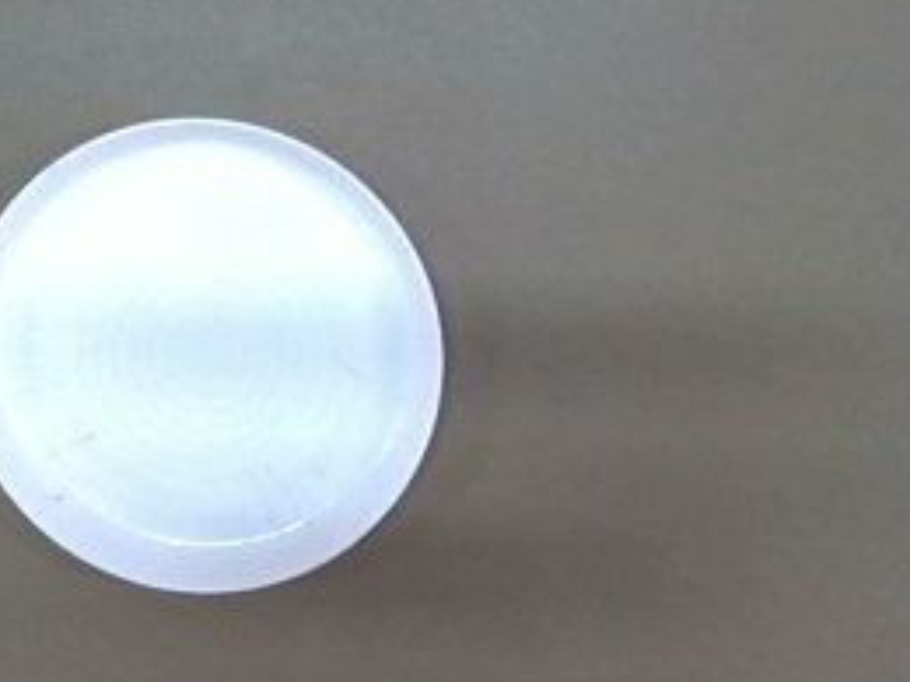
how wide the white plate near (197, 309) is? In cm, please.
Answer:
18.3 cm
